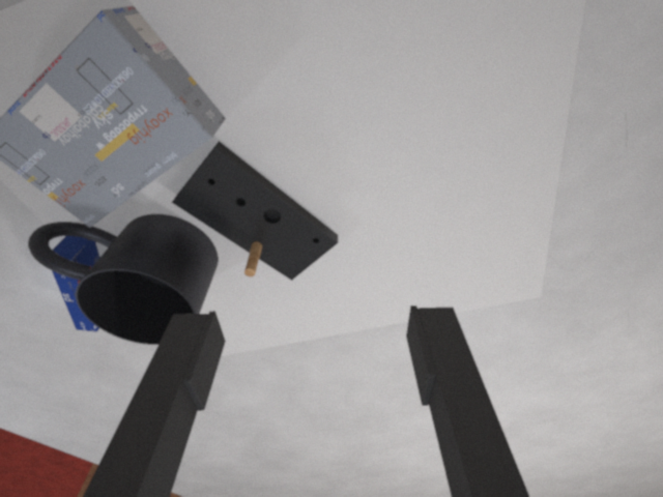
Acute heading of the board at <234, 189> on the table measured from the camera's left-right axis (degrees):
44
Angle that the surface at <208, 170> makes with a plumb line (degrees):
90
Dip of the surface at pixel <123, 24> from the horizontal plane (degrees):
90
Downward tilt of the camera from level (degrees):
51
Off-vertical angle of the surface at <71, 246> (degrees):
0
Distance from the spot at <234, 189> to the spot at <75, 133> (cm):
9
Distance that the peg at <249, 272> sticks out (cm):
3
